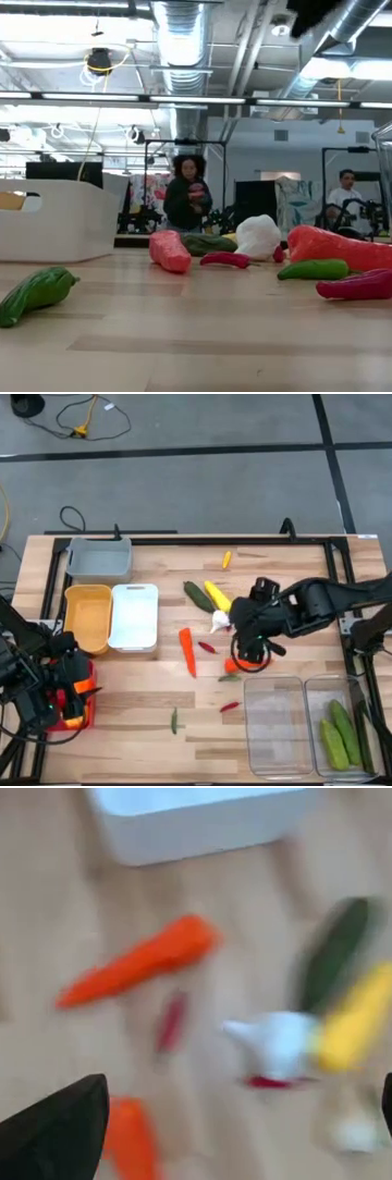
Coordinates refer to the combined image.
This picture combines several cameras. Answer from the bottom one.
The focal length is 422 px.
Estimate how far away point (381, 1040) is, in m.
0.39
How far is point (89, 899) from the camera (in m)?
0.38
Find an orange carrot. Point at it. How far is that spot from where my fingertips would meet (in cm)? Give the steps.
Where the fingertips would meet: at (248, 1094), depth ≈ 10.9 cm
Orange carrot: at (138, 962), depth ≈ 34.5 cm
Ahead = object depth - fingertip depth = 34.5 - 10.9 = 23.6 cm
Right of the fingertips ≈ -6.7 cm
Down from the fingertips ≈ -6.8 cm
Straight-line distance = √(ahead² + right² + down²) = √(23.6² + (-6.7)² + (-6.8)²) = 25.5 cm
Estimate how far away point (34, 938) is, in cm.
36.0
